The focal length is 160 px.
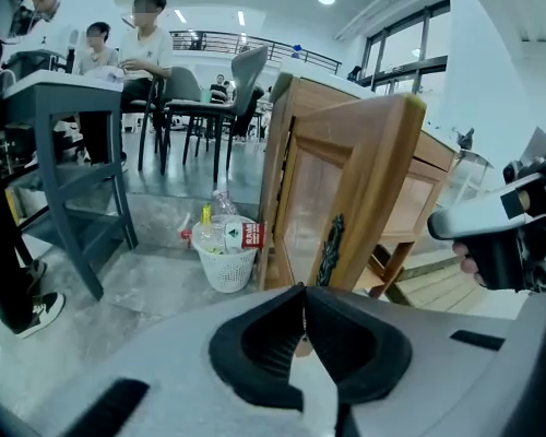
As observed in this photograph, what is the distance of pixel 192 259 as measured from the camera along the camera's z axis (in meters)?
0.809

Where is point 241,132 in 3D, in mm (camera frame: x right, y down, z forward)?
(-724, -1849, 3340)

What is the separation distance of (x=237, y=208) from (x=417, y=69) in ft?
14.431

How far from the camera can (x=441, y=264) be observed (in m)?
0.702

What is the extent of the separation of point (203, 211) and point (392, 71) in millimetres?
5026

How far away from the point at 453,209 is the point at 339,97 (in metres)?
0.287

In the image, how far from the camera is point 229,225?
0.531 meters

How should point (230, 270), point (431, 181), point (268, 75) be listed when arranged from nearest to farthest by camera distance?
point (431, 181)
point (230, 270)
point (268, 75)

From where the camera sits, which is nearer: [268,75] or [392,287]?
[392,287]

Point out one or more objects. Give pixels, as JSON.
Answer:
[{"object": "wooden cabinet door", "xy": [357, 179]}]

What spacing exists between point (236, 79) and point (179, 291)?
0.998 m

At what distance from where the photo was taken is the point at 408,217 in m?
0.439

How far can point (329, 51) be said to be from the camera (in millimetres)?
3891

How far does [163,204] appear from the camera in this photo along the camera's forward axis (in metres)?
0.725

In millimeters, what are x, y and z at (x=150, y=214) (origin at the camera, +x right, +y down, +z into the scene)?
(-607, -9, 743)

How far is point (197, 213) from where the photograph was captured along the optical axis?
2.502ft

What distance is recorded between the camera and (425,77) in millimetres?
1725

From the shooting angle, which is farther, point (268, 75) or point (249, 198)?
point (268, 75)
